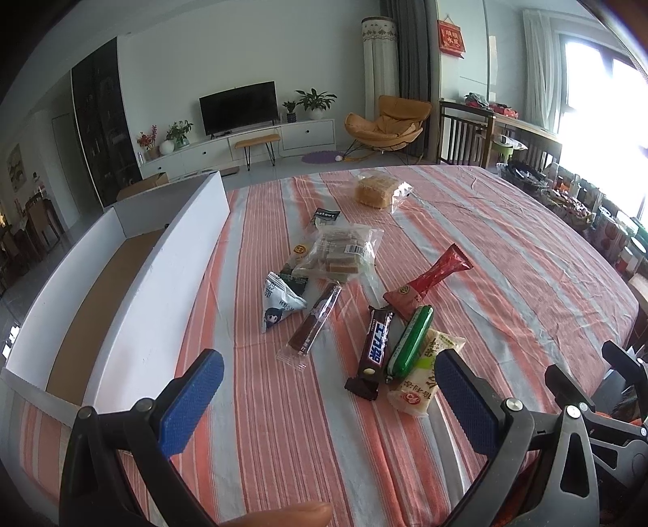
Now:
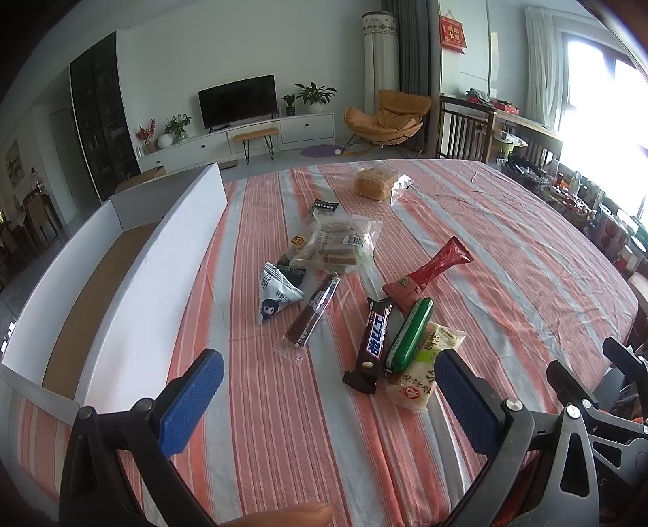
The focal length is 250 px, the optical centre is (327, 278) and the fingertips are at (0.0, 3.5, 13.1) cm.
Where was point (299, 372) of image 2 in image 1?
[303, 379]
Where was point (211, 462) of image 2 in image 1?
[217, 468]
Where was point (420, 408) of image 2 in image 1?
[421, 413]
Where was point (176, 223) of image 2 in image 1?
[180, 232]
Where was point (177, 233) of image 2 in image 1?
[181, 241]
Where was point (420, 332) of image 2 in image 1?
[421, 339]
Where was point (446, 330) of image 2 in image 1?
[446, 337]
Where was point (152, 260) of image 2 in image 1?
[157, 269]
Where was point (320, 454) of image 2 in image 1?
[323, 458]
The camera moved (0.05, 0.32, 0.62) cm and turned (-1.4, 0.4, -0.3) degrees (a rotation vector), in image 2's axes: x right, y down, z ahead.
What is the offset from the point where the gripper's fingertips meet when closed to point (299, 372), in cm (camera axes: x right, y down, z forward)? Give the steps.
Same point in image 1: (303, 379)
Lens distortion: small
Without the rotation = (303, 379) rotated by (1.4, -0.4, 0.3) degrees = (301, 372)
Disparity in x = 301 - 299 = 2 px, too small to triangulate
Estimated depth ≈ 22.7 cm
Right of the camera ≈ -2.6 cm
Down from the camera ≈ 9.0 cm
Offset = (right, down, depth) - fingertips = (-2.6, 9.0, 22.7) - (0.0, 3.5, 13.1) = (-2.6, 5.5, 9.6) cm
Between the fingers? no
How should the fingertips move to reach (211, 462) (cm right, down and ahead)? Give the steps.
Same point in image 1: (217, 468)
Lens distortion: too large to triangulate
Estimated depth ≈ 15.7 cm
Right of the camera ≈ -10.1 cm
Down from the camera ≈ 16.1 cm
Offset = (right, down, depth) - fingertips = (-10.1, 16.1, 15.7) - (0.0, 3.5, 13.1) = (-10.1, 12.6, 2.6) cm
Between the fingers? no
